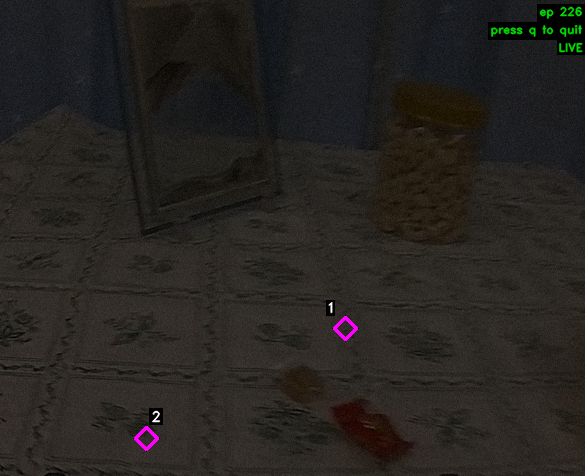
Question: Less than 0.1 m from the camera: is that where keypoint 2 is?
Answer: No

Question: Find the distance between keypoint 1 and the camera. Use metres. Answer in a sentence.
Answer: It's 0.450 m away.

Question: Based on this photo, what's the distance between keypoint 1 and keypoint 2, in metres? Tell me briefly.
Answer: Estimated: 0.177 m.

